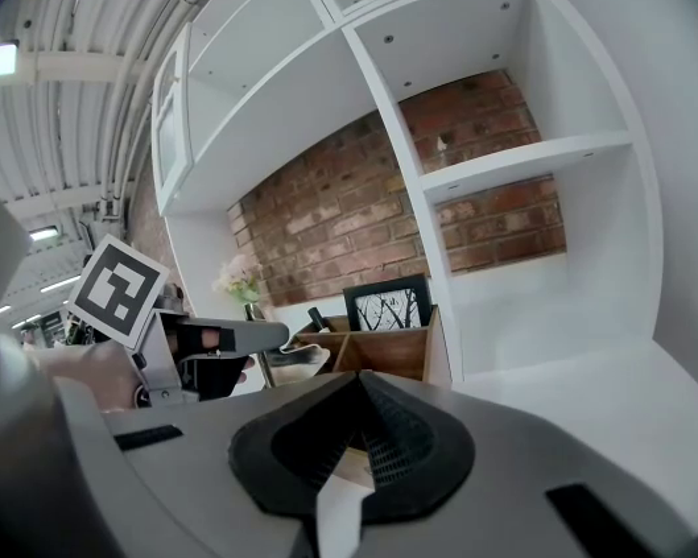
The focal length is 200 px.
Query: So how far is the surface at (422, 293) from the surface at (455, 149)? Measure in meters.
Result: 0.406 meters
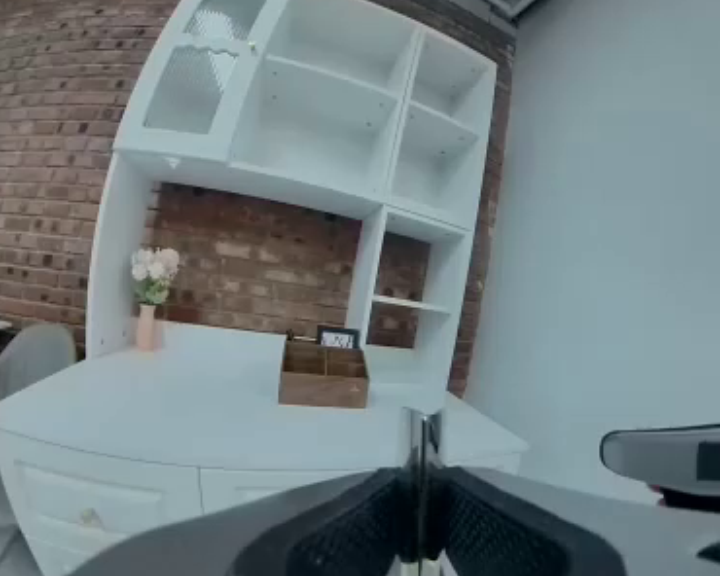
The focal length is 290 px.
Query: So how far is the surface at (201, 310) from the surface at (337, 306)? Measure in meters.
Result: 0.473 meters
